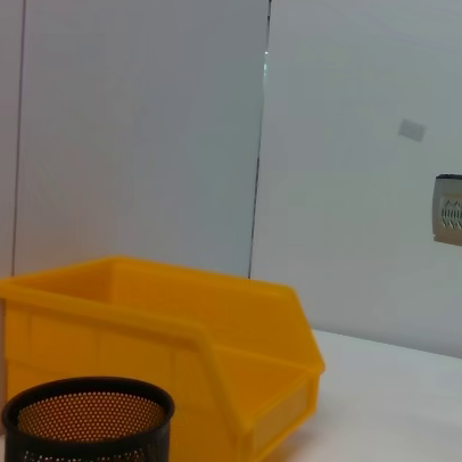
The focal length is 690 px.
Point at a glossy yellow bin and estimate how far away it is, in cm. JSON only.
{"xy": [227, 343], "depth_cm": 58.9}
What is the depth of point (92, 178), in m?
0.605
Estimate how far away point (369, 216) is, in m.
0.861
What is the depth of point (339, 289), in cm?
87.9
